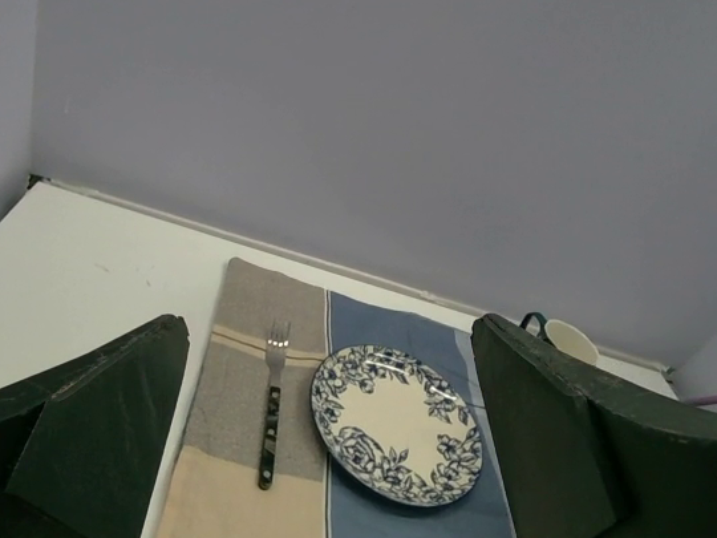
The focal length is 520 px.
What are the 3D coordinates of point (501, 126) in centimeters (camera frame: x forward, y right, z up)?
(69.9, 19.2, 19.1)

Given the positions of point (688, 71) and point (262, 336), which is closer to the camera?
point (262, 336)

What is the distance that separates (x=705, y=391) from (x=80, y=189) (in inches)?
43.56

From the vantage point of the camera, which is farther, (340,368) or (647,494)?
(340,368)

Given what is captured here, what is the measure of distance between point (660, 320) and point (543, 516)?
38.79 inches

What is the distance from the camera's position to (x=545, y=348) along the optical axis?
110mm

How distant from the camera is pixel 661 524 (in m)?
0.063

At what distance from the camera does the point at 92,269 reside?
0.599 metres

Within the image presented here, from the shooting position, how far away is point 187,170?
0.711m

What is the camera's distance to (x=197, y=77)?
0.637m

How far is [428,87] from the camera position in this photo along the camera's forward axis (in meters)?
0.661

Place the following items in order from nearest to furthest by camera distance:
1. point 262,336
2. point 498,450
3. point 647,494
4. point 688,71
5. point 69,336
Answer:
point 647,494, point 498,450, point 69,336, point 262,336, point 688,71

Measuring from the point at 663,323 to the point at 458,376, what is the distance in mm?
475

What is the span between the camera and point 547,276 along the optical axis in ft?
2.830

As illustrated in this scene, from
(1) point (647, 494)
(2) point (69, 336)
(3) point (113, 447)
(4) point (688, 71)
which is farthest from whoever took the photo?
(4) point (688, 71)

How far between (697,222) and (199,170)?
76.0cm

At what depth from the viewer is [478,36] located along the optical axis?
627 mm

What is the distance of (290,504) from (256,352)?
0.180 m

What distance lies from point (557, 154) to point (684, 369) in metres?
0.577

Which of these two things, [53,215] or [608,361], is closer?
[53,215]

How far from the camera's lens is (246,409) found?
0.533m

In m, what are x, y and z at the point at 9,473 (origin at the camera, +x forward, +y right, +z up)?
(0.073, -0.050, -0.029)

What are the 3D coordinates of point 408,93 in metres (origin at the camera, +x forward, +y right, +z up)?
(0.664, 0.064, 0.225)
